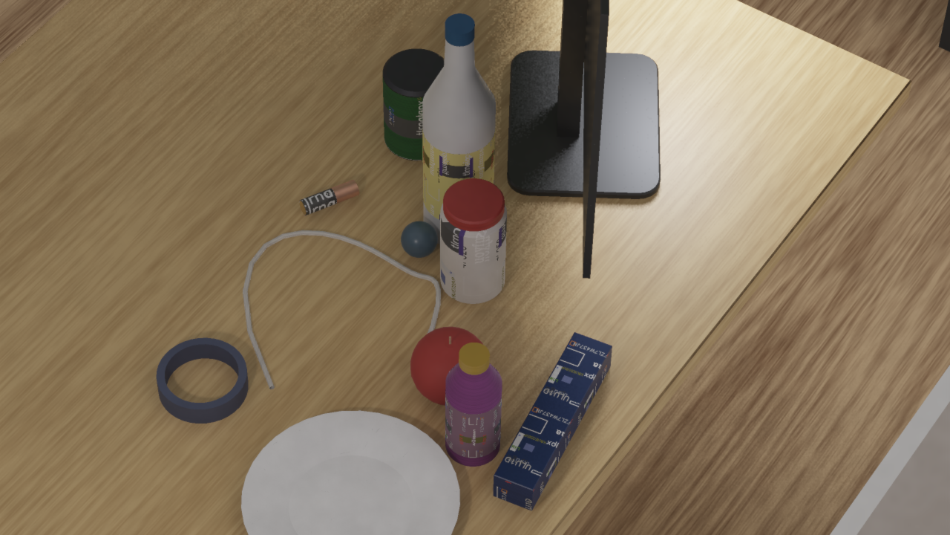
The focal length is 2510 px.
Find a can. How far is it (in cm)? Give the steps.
Position in the image: (407, 99)
Endpoints: (394, 153), (417, 48)
Size in pixels = sqrt((417 - 394)^2 + (153 - 48)^2) = 107 px
Physical size: about 12.3 cm
Depth = focal length * physical size / size in pixels = 2510 * 12.3 / 107 = 288.5 cm
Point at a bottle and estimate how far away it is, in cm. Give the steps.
Position in the image: (456, 121)
Endpoints: (422, 128), (494, 128)
Size in pixels = 494 - 422 = 72 px
Physical size: about 7.5 cm
Depth = focal length * physical size / size in pixels = 2510 * 7.5 / 72 = 261.5 cm
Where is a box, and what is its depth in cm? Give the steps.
Position in the image: (552, 421)
Endpoints: (531, 409), (574, 432)
Size in pixels = sqrt((574 - 531)^2 + (432 - 409)^2) = 49 px
Physical size: about 4.9 cm
Depth = focal length * physical size / size in pixels = 2510 * 4.9 / 49 = 251.0 cm
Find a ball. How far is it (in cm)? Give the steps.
Position in the image: (418, 239)
Endpoints: (401, 239), (437, 239)
Size in pixels = 437 - 401 = 36 px
Physical size: about 3.9 cm
Depth = focal length * physical size / size in pixels = 2510 * 3.9 / 36 = 271.9 cm
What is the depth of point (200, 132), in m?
2.82
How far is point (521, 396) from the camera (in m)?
2.59
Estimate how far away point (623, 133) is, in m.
2.81
